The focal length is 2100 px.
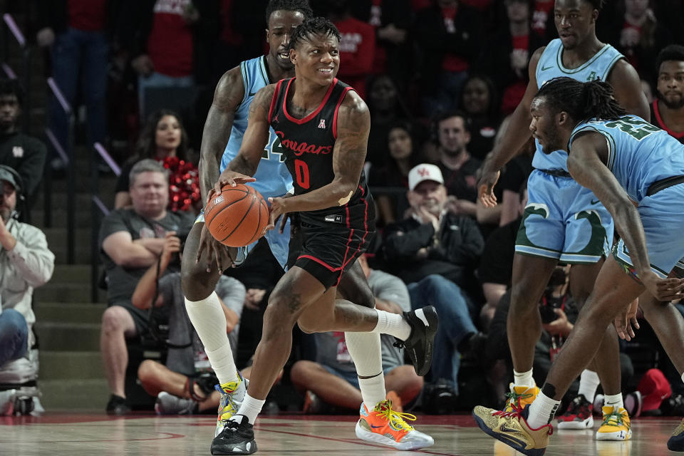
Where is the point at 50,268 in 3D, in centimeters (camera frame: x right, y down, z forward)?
(-198, 27, 1423)

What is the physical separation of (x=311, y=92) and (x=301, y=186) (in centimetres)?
49

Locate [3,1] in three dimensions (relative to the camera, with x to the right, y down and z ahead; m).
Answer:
(-3.97, -2.65, 24.59)

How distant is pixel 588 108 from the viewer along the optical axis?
9.05 meters

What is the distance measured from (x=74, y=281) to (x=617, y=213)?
34.8 ft

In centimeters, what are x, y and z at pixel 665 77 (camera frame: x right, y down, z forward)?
(201, -94, 1307)

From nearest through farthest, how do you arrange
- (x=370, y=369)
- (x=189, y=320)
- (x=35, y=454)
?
1. (x=35, y=454)
2. (x=370, y=369)
3. (x=189, y=320)

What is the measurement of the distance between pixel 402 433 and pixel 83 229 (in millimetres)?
10200

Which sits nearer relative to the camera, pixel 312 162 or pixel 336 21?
pixel 312 162

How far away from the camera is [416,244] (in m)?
15.4

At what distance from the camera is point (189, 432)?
10.9 m

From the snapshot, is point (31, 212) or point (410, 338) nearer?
point (410, 338)

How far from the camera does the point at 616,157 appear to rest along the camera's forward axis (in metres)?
8.80

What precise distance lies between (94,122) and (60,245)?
6.31 ft

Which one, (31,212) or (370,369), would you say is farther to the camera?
(31,212)

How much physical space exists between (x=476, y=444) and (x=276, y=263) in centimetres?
570

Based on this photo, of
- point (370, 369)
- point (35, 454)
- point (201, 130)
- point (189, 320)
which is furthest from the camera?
point (201, 130)

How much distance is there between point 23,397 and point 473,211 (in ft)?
14.3

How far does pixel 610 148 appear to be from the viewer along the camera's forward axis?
8.73 meters

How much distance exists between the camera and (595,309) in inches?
350

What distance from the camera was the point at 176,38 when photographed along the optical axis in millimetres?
20219

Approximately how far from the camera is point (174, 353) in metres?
14.4

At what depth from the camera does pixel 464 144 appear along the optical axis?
17.2 meters
